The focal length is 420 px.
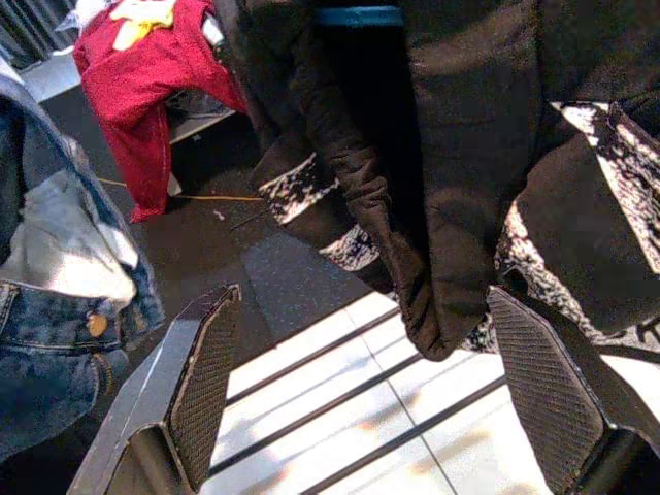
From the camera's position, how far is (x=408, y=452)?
0.771 meters

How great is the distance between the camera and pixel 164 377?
7.6 cm

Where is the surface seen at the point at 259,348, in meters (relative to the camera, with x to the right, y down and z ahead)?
(-0.166, 0.252, 0.989)

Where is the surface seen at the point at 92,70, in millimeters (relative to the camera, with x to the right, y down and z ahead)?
(-649, -466, 1141)

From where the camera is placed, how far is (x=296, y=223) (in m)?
0.305

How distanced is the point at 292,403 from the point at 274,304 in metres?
0.257

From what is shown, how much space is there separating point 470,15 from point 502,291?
0.094 meters

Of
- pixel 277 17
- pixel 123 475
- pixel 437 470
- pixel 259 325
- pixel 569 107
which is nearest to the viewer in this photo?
pixel 123 475

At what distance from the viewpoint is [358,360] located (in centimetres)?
90.5

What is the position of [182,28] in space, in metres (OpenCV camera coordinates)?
(-0.405, -0.584, 1.146)

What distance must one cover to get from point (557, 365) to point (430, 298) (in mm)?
181

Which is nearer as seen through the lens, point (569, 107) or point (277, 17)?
point (569, 107)

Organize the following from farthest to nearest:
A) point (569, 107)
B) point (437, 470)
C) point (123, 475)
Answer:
point (437, 470) → point (569, 107) → point (123, 475)

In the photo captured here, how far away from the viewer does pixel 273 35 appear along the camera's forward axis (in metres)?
0.216

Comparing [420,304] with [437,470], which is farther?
[437,470]

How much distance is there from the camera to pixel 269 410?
0.889 meters

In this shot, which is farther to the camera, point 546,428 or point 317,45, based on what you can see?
point 317,45

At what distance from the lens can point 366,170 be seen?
0.240m

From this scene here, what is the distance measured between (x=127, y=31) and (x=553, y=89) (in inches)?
53.78

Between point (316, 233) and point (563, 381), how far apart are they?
235 millimetres

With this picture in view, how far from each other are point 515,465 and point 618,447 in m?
0.789

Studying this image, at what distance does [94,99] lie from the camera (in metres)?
1.132

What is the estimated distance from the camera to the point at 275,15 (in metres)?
0.206
